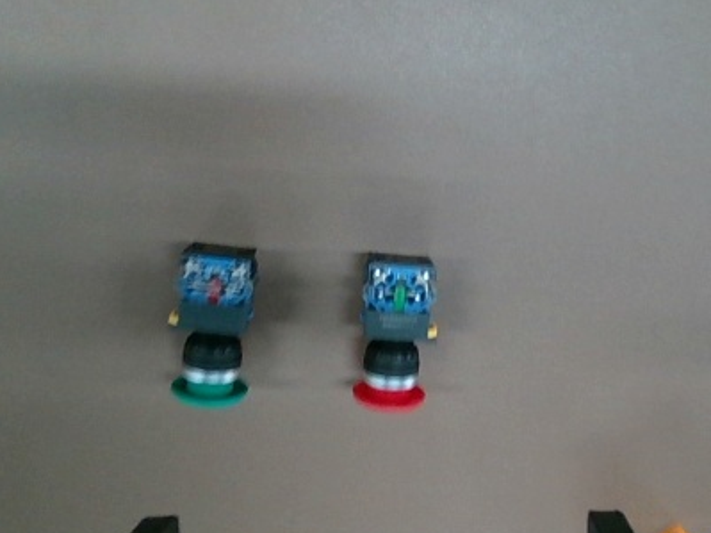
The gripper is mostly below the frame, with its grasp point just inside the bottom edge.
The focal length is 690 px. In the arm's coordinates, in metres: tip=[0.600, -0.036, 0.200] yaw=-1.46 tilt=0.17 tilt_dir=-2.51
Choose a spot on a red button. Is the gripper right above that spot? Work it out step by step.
Red button: at (391, 334)
Where the gripper would land: (371, 297)
Offset right in the image ≈ 0.010 m
Offset up in the image ≈ -0.018 m
Image right, in the arm's axes = (cos(yaw), sin(yaw)) = (cos(-1.46), sin(-1.46)) = (0.111, -0.994)
Image up, in the arm's axes = (-sin(yaw), cos(yaw)) = (0.994, 0.111)
Move = offset right × image right + offset up × image up = 0.010 × (0.111, -0.994) + (-0.018) × (0.994, 0.111) = (-0.017, -0.012) m
Goal = tip + move = (0.600, -0.036) + (-0.017, -0.012) = (0.583, -0.048) m
Length of the move = √((-0.017)² + (-0.012)²) = 0.021 m
Lined up (within 0.02 m)? 0.021 ≥ 0.02, so no
